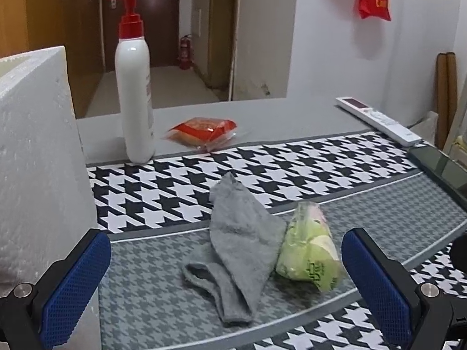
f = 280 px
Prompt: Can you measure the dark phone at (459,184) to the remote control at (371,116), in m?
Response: 0.207

